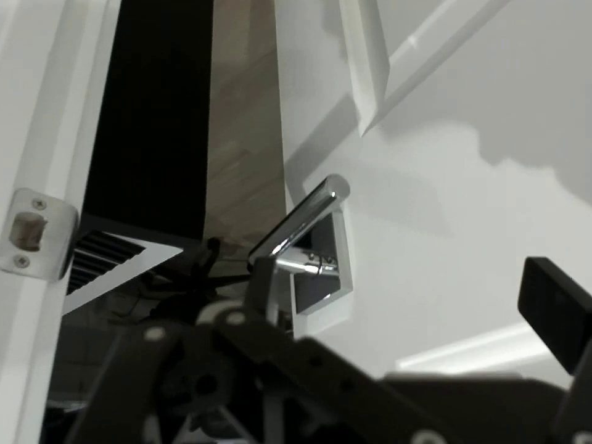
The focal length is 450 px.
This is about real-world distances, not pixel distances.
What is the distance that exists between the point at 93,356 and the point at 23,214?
3.723 meters

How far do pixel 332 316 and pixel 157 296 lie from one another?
356.7cm

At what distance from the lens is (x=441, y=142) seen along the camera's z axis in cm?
27.3

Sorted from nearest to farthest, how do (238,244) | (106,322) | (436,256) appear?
1. (436,256)
2. (238,244)
3. (106,322)

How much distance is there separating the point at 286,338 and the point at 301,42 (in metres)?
0.442

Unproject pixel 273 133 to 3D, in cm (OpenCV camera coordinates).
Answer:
(-10.2, -40.7, 208.6)

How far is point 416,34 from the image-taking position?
31.3 cm

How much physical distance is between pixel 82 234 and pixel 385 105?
0.578 m

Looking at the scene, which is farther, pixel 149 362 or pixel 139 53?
pixel 139 53

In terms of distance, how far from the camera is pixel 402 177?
11.69 inches

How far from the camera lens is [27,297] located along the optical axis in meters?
0.282

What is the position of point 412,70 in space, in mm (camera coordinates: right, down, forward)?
(81, -105, 312)

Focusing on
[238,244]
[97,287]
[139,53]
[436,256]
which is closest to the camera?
[436,256]

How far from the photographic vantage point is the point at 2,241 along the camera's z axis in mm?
281

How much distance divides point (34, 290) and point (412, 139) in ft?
0.845

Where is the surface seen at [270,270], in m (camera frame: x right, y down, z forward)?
(-0.008, 0.016, 0.145)

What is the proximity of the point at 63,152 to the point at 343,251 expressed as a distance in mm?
215

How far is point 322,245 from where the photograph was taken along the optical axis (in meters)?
0.345

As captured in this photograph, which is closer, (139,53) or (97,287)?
(139,53)

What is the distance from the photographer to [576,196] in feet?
0.634

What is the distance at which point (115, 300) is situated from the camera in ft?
12.457

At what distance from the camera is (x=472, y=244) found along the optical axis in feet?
0.771

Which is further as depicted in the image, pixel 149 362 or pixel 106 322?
pixel 106 322
